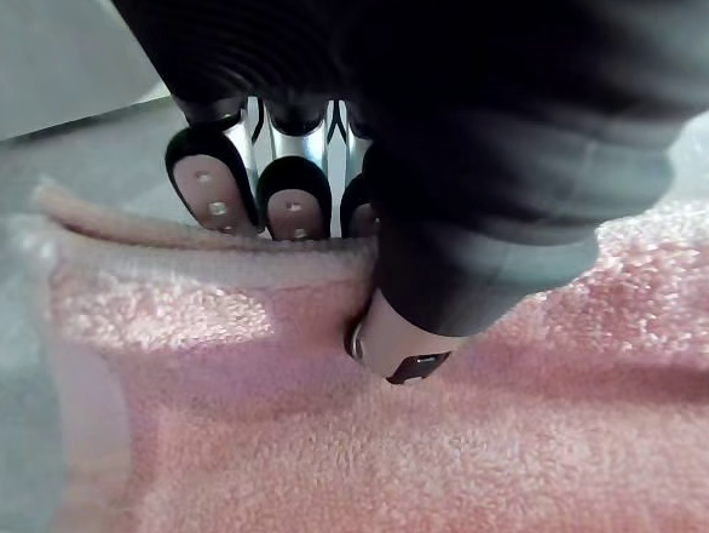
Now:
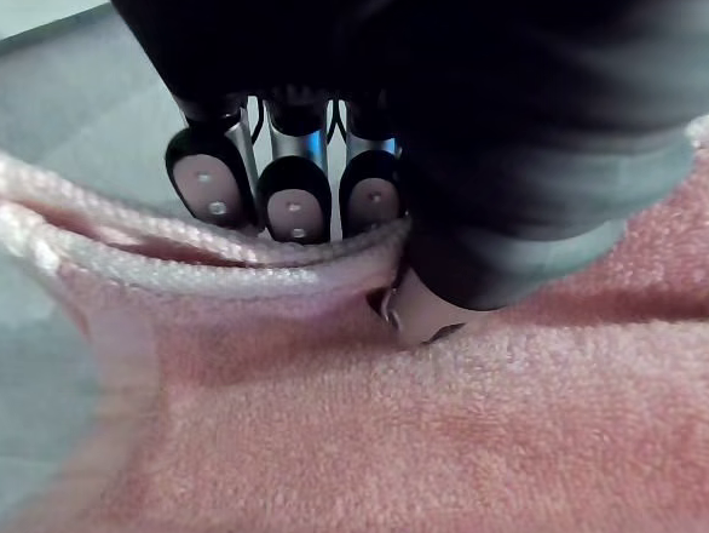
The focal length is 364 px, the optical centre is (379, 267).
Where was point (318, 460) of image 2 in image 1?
out of view
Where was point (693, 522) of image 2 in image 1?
out of view
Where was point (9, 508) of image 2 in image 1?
out of view
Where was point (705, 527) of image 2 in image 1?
out of view
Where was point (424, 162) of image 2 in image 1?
on the gripper
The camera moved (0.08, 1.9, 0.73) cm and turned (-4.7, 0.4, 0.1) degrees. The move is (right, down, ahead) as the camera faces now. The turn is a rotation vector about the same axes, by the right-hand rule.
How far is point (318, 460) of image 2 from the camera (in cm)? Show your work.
Match in image 1: out of view, so can't triangulate
Depth ≈ 11.2 cm
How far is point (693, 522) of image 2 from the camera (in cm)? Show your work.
Match in image 1: out of view, so can't triangulate
Depth ≈ 11.3 cm
